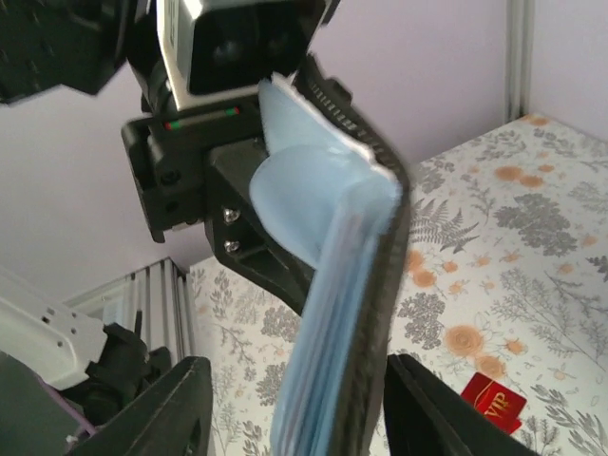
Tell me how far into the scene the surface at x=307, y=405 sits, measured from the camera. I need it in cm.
7.5
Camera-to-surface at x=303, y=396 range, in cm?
7.6
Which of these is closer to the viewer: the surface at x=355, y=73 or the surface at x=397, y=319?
surface at x=397, y=319
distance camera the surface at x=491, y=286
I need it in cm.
52.3
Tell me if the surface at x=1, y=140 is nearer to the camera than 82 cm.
yes
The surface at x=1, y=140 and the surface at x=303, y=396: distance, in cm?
67.2
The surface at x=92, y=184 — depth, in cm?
64.2
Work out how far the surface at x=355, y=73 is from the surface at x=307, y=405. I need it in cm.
66.5
